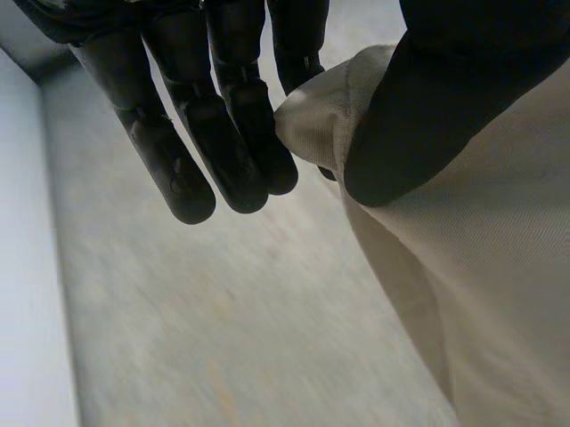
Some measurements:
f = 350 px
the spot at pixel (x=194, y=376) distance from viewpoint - 0.547 meters
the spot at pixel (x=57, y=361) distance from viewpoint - 0.582 meters
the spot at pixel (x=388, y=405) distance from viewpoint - 0.472 meters
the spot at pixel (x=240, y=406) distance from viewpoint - 0.512 meters
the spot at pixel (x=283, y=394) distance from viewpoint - 0.507 meters
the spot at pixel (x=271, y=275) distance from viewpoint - 0.593 meters
